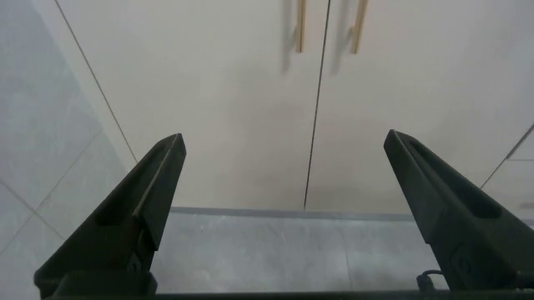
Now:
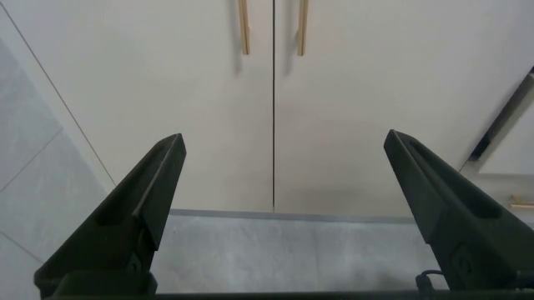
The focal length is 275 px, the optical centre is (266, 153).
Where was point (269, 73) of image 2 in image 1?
[317, 71]
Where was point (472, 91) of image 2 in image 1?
[518, 87]
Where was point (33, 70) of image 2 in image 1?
[81, 70]
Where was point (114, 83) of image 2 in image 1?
[160, 82]
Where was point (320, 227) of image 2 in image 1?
[348, 226]
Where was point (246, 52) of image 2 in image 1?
[299, 51]
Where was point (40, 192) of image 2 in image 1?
[82, 190]
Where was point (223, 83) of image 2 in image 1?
[269, 81]
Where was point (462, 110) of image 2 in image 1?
[505, 107]
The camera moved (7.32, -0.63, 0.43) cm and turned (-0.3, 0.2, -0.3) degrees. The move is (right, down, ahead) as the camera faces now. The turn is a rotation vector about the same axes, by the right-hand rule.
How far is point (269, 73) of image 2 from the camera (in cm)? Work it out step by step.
Match in image 1: (317, 71)
Lens distortion: small
With the camera's turn undone = (317, 71) rotated by (0.3, -0.2, 0.3) degrees = (317, 70)
Disparity in x = 317 − 269 = 48 px
Pixels from centre = 317 − 266 = 51 px
Depth = (focal length × move right − pixels from centre × move ahead) / disparity = (275 × 7.32 − 51 × 0.43) / 48 = (2013 − 21.93) / 48 = 1991.07 / 48 = 41.5 cm
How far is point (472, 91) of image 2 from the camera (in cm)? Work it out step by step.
Match in image 1: (518, 87)
Lens distortion: small
With the camera's turn undone = (518, 87) rotated by (0.3, -0.2, 0.3) degrees = (517, 87)
Disparity in x = 517 − 472 = 45 px
Pixels from centre = 517 − 266 = 251 px
Depth = (focal length × move right − pixels from centre × move ahead) / disparity = (275 × 7.32 − 251 × 0.43) / 45 = (2013 − 107.93) / 45 = 1905.07 / 45 = 42.3 cm
